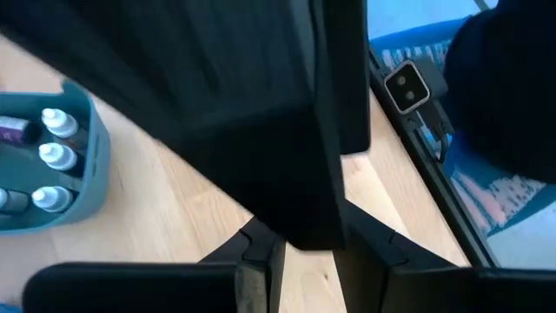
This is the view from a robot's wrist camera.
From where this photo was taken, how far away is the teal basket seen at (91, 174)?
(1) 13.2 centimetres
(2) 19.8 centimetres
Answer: (2) 19.8 centimetres
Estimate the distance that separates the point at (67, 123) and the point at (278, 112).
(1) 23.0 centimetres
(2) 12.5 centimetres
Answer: (1) 23.0 centimetres
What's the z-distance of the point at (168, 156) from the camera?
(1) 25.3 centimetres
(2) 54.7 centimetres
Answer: (1) 25.3 centimetres
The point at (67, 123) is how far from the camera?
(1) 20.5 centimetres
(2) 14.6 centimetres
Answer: (1) 20.5 centimetres
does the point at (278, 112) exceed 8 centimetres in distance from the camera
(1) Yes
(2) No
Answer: (2) No
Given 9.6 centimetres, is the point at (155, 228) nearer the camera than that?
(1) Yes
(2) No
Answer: (2) No
